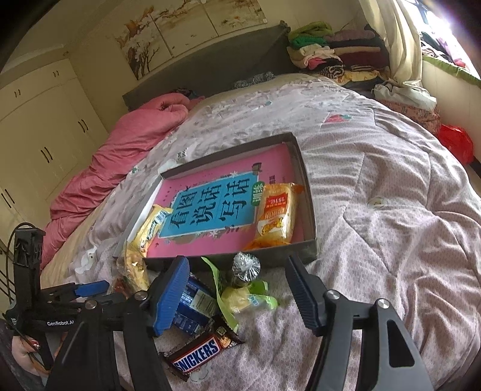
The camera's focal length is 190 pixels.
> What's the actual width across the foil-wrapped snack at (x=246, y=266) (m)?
0.024 m.
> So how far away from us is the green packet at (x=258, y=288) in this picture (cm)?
16.6 cm.
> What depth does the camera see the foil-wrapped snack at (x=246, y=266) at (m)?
0.150 m.
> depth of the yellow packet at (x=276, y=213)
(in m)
0.182 m.
